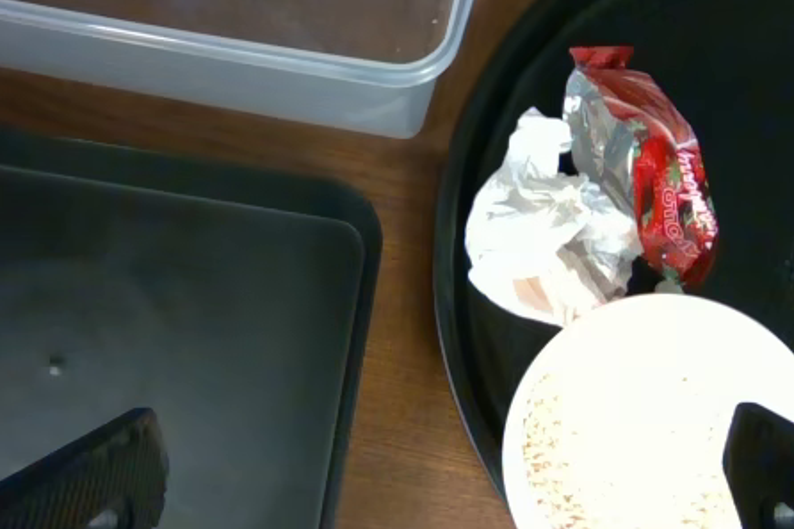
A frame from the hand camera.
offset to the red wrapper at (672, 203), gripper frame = 9.1 cm to the right, 2.1 cm down, 14.6 cm forward
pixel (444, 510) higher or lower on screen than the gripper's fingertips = lower
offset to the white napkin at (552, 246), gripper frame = 4.2 cm to the right, 3.6 cm down, 13.8 cm forward
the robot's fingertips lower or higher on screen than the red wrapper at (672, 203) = lower
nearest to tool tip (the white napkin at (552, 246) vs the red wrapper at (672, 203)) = the white napkin
